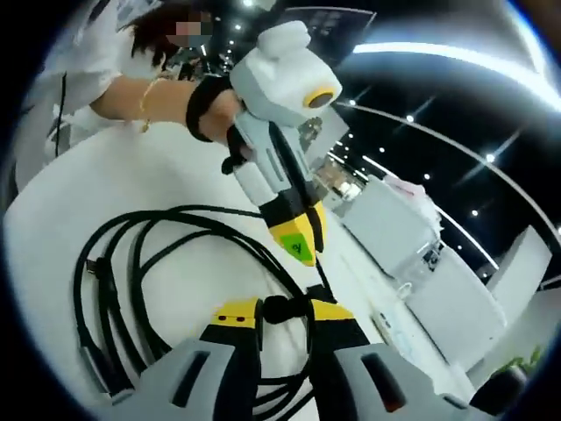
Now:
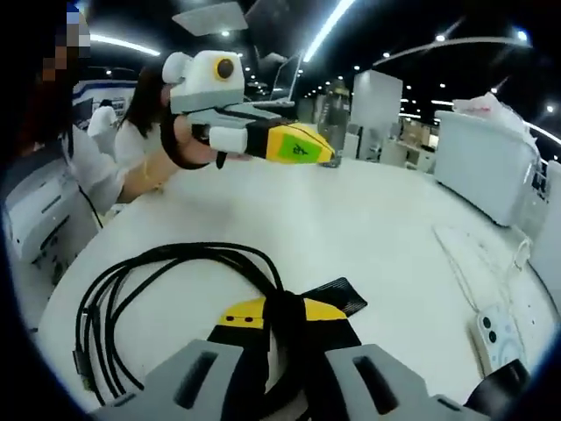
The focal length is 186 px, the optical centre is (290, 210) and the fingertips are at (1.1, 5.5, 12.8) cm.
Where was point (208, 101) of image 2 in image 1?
[272, 113]
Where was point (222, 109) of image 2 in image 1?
[276, 128]
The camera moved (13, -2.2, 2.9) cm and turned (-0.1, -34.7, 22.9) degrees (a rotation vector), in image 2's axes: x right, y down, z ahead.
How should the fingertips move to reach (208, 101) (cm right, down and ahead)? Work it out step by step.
Same point in image 1: (272, 113)
Lens distortion: too large to triangulate
Depth ≈ 14.5 cm
Right of the camera ≈ -8.0 cm
Down from the camera ≈ -10.7 cm
Offset = (right, down, depth) - fingertips = (-8.0, -10.7, 14.5) - (1.1, 5.5, 12.8) = (-9.1, -16.2, 1.7) cm
Would the fingertips close on that exact spot? no
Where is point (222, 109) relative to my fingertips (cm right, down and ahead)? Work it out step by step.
Same point in image 1: (276, 128)
Lens distortion: noticeable, but triangulation still works here
Without the rotation = (276, 128) rotated by (0.1, 34.7, -22.9) degrees = (358, 109)
Disparity in x = 358 - 222 = 136 px
Pixels from centre = 358 - 290 = 68 px
Depth = (focal length · move right - pixels from centre · move ahead) / disparity = (186 · 13 - 68 · 2.9) / 136 = (2418 - 197.2) / 136 = 2220.8 / 136 = 16.3 cm
Right of the camera ≈ -7.1 cm
Down from the camera ≈ -10.6 cm
Offset = (right, down, depth) - fingertips = (-7.1, -10.6, 16.3) - (1.1, 5.5, 12.8) = (-8.2, -16.1, 3.5) cm
Would the fingertips close on that exact spot? no
